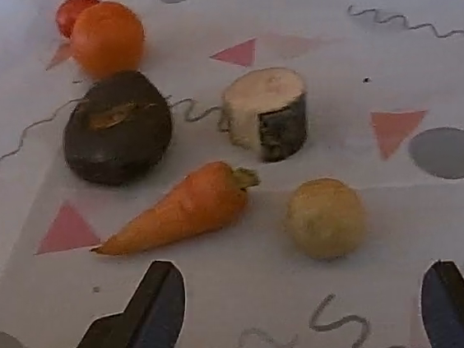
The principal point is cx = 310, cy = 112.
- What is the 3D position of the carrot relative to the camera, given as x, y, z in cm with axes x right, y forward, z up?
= (-3.1, 16.6, -2.1)
